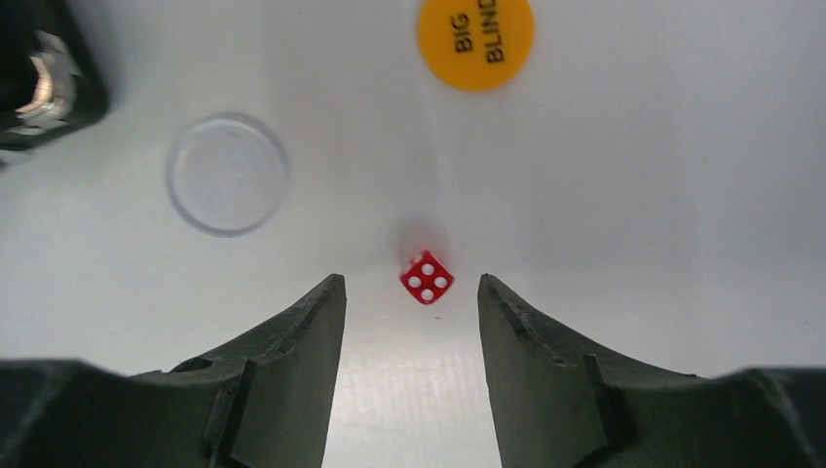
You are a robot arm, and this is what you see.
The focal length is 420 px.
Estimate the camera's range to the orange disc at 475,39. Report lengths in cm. 17.5 cm
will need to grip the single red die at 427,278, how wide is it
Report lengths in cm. 1.9 cm
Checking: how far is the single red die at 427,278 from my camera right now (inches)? 6.8 in
